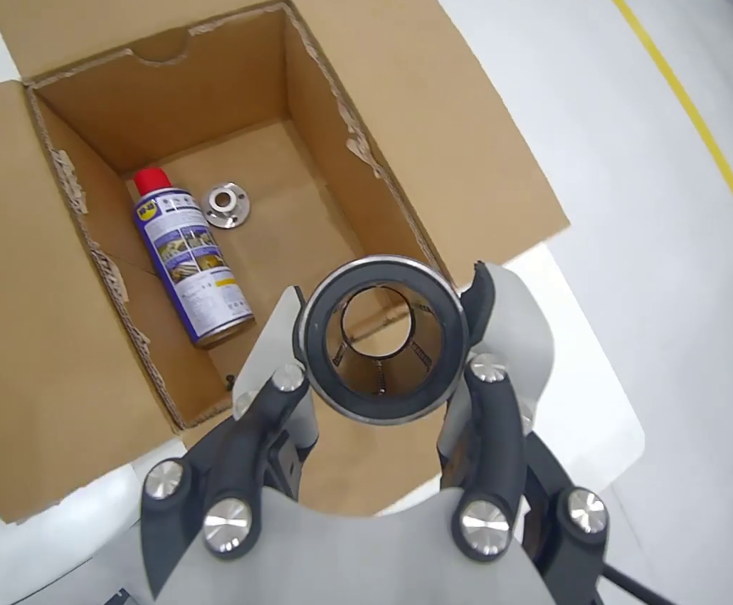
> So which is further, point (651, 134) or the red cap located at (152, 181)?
point (651, 134)
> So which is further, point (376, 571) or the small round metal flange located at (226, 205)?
small round metal flange located at (226, 205)
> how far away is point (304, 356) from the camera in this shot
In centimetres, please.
10.2
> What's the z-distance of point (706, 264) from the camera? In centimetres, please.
140.7
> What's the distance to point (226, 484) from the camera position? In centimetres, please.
6.7
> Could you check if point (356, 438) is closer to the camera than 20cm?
nope
